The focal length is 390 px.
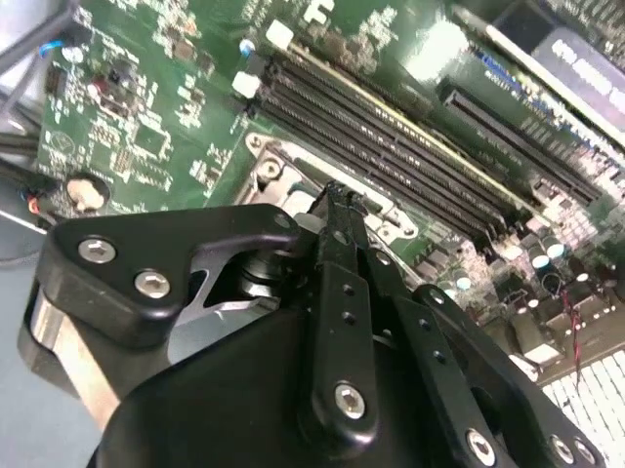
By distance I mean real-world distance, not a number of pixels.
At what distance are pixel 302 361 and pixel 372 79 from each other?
13.0cm

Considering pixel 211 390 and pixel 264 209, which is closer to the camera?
pixel 211 390

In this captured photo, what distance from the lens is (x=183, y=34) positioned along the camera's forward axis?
160mm

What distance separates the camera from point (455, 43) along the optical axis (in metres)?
0.151

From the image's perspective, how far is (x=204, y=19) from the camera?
155 millimetres

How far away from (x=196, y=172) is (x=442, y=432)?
171mm

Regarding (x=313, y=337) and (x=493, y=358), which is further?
(x=493, y=358)

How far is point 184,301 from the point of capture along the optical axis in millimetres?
71

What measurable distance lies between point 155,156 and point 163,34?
0.060 m

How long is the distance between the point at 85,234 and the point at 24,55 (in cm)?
11.3

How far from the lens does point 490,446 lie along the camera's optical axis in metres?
0.065

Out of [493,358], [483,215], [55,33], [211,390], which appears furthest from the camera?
[483,215]

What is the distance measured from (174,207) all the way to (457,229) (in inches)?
6.07

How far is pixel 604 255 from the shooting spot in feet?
0.680

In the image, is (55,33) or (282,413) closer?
(282,413)

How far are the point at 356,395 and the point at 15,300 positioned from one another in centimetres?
20.8

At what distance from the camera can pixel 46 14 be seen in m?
0.172

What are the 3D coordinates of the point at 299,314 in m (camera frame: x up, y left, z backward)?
(-0.018, 0.003, -0.086)

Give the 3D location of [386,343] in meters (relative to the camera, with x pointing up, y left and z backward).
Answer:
(-0.026, -0.018, -0.091)

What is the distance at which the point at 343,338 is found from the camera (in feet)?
0.246

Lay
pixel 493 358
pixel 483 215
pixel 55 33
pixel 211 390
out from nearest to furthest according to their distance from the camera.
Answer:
1. pixel 211 390
2. pixel 493 358
3. pixel 55 33
4. pixel 483 215

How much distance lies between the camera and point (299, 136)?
0.589ft

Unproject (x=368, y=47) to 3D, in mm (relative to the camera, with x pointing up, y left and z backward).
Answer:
(75, -23, -156)
